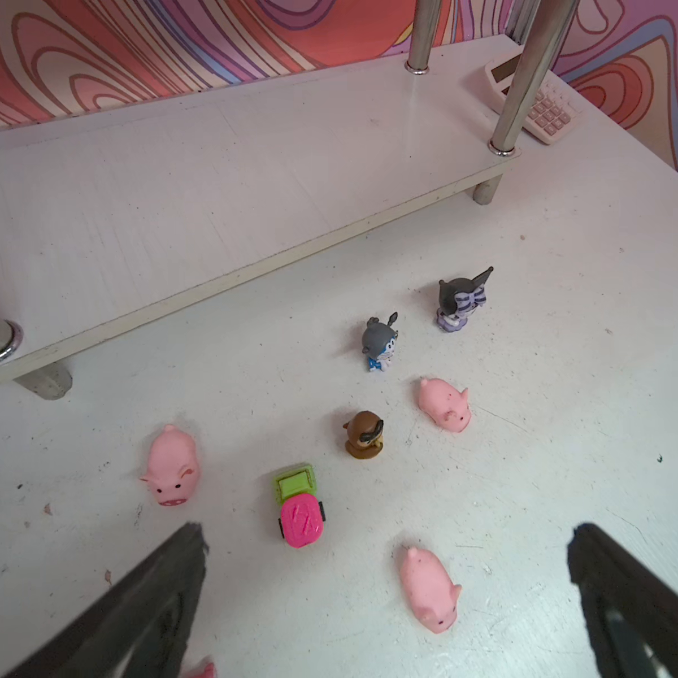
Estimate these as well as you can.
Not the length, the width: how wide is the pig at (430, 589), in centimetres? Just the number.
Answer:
3.1
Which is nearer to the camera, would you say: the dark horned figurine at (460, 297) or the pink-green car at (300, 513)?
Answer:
pink-green car
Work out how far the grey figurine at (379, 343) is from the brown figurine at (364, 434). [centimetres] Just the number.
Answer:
7.2
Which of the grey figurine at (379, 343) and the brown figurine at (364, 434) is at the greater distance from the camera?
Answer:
grey figurine
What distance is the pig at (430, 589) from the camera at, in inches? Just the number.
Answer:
9.5
